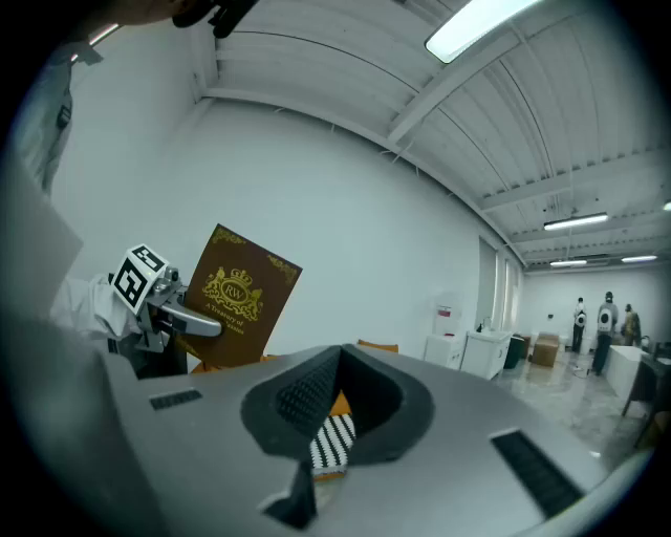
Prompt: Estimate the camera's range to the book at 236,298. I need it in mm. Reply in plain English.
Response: Along the camera's viewing axis, the book at 236,298 is 219 mm out.

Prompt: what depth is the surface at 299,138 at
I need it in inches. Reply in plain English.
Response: In camera coordinates, the surface at 299,138 has a depth of 47.1 in.

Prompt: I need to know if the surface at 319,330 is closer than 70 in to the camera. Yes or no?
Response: Yes

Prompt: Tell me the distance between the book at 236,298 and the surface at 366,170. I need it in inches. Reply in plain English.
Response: Between the book at 236,298 and the surface at 366,170, the distance is 63.8 in.

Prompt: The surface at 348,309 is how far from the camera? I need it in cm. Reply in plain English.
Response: The distance from the camera to the surface at 348,309 is 124.5 cm.

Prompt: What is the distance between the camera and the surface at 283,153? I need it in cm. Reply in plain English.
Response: Measured from the camera, the surface at 283,153 is 114.5 cm away.

